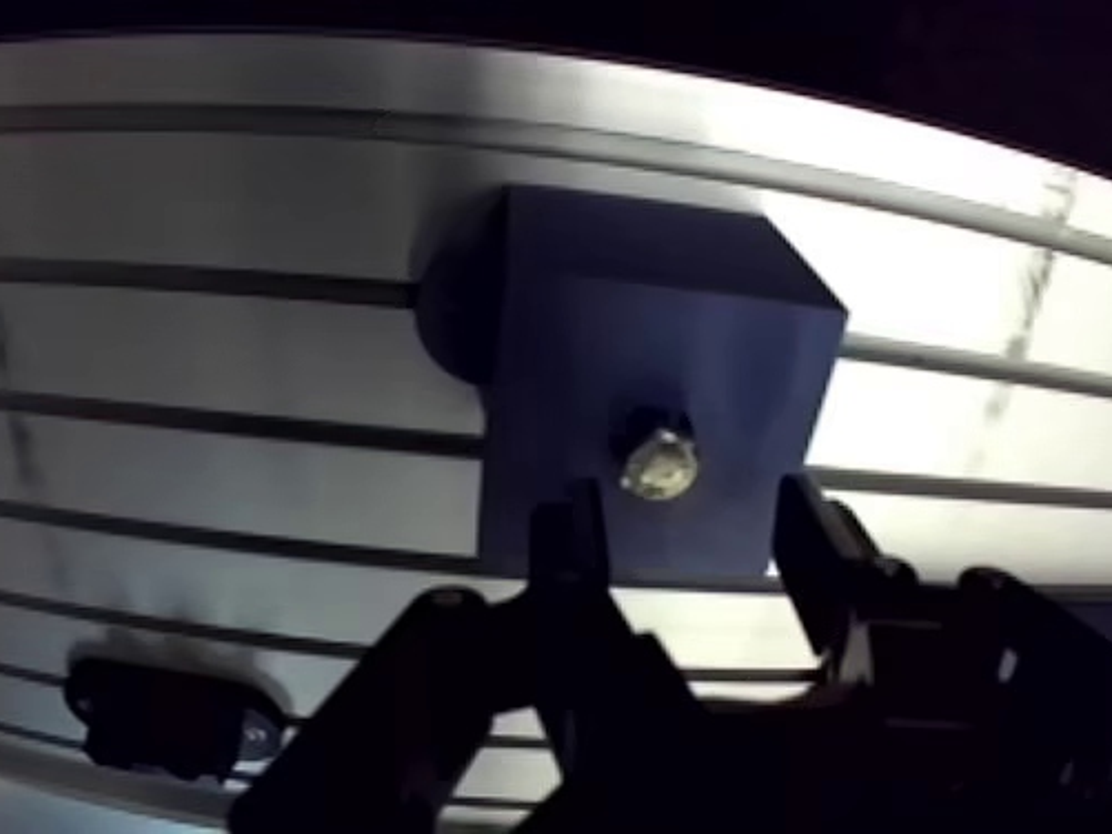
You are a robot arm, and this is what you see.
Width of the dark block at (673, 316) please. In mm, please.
Just about 73 mm.
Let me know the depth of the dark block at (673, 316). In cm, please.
Estimated at 17.4 cm.
